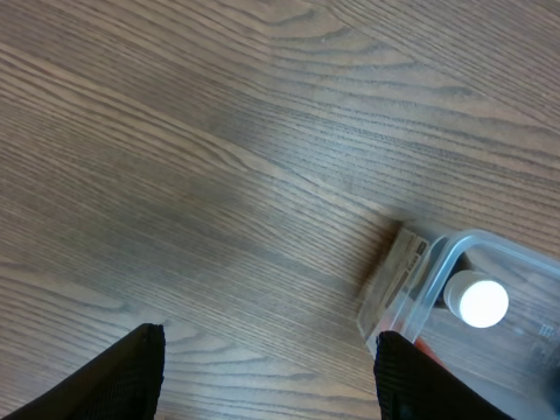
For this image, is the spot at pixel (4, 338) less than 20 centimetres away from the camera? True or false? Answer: False.
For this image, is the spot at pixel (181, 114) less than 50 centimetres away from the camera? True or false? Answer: True.
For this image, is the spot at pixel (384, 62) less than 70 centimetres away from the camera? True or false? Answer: True.
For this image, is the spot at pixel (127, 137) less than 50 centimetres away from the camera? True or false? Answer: True.
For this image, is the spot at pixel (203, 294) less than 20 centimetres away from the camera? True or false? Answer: False.
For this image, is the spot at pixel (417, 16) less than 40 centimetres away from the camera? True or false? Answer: True.
